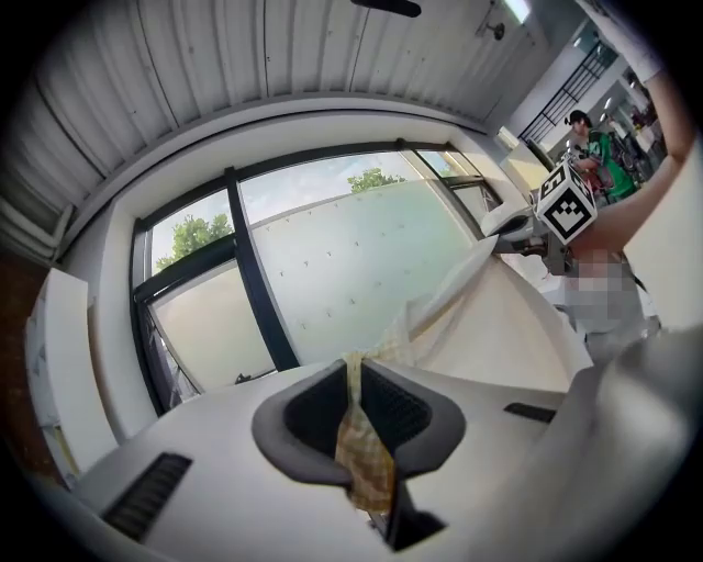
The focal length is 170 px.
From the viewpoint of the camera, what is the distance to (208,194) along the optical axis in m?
0.927

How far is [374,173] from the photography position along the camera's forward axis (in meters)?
1.257

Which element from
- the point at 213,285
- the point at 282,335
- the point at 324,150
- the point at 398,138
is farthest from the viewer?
the point at 398,138

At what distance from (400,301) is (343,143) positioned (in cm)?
143.3

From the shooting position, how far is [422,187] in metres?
1.329

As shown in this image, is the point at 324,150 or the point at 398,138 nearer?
the point at 324,150

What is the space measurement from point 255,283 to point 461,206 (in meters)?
1.661

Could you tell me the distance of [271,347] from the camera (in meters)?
0.686

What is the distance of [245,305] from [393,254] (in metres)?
0.951

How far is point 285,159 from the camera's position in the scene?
110.2cm

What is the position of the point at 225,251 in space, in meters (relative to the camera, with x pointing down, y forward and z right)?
(-0.163, 0.787, -0.694)

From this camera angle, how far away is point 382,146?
4.479 feet

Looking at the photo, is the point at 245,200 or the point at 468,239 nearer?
the point at 245,200

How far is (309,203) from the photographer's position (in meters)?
1.054

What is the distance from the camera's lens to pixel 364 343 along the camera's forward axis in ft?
2.814

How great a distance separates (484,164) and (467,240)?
48.97 inches

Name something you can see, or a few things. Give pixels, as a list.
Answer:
- garment [494,319]

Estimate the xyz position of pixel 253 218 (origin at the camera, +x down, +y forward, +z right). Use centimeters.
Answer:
(-40.5, 95.1, -63.5)
